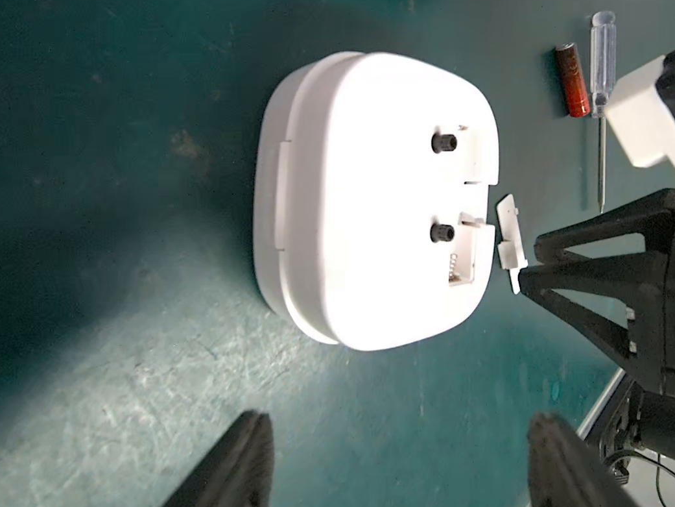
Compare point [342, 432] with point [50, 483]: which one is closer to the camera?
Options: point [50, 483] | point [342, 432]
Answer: point [50, 483]
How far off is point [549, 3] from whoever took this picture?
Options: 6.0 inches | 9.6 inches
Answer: 9.6 inches
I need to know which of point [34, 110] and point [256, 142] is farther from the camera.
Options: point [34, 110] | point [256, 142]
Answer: point [256, 142]
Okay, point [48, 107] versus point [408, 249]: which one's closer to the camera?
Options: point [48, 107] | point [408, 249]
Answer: point [48, 107]
